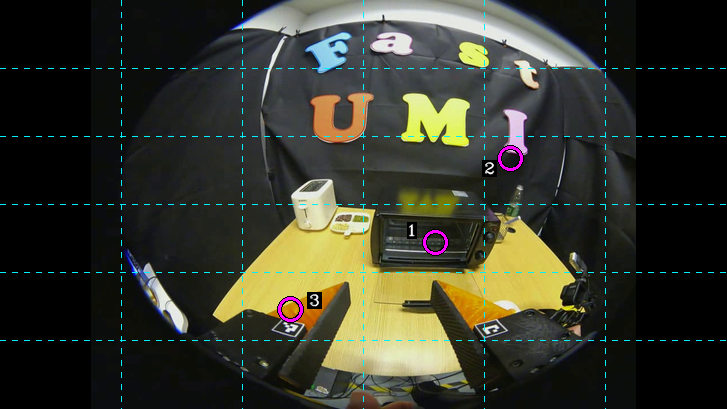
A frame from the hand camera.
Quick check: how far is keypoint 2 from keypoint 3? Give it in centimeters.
104.9 centimeters

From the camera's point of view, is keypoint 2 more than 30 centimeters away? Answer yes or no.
yes

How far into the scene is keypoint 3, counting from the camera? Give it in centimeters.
9.4 centimeters

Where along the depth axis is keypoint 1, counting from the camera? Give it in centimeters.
48.2 centimeters

